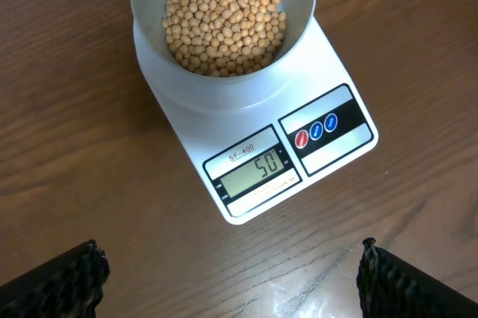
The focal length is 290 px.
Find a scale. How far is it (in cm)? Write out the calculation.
Position in the image: (273, 127)
Endpoints: (175, 130), (330, 44)
Size in pixels = √((330 − 175)² + (130 − 44)²) = 177 px
Real size ≈ 15.1 cm
Distance from the camera = focal length × real size ÷ size in pixels = 290 × 15.1 ÷ 177 = 24.7 cm
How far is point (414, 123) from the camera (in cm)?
26.6
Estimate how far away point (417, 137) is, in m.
0.265
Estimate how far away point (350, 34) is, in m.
0.271
